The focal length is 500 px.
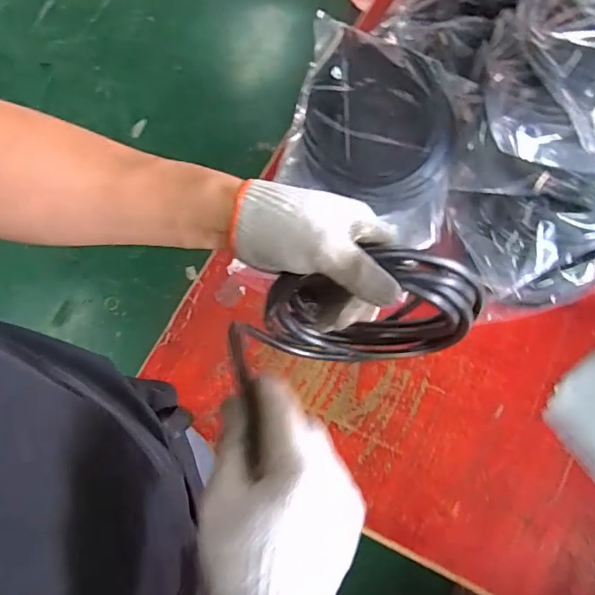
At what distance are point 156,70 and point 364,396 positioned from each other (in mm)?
1814

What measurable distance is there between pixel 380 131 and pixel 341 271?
16.55 inches

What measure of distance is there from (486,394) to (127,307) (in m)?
1.258

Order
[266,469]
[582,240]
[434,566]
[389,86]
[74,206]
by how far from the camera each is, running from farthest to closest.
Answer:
1. [389,86]
2. [582,240]
3. [434,566]
4. [74,206]
5. [266,469]

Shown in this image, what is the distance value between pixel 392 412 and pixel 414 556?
192mm

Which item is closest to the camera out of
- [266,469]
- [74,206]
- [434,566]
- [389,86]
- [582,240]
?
[266,469]

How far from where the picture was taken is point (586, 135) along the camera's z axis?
57.3cm

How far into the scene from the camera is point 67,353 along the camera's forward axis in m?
0.448

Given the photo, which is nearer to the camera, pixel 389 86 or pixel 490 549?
pixel 490 549

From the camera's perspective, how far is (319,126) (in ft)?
2.354

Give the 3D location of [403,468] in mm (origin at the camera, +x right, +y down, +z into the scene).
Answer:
(147, 238, 670)

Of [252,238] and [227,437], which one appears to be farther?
[252,238]

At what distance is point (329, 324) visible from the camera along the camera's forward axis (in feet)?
1.304

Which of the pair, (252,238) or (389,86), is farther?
(389,86)

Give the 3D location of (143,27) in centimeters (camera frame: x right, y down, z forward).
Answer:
(-59.8, -105.2, 211.7)

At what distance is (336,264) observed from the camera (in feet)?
1.172

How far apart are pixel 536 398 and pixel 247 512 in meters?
0.571

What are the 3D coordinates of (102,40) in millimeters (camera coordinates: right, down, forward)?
(-757, -996, 2116)

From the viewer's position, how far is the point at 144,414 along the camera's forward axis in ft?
1.530

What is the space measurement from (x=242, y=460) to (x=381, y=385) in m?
0.451

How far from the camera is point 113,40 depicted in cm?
210.4

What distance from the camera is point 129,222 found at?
1.292 feet

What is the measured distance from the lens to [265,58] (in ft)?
6.698
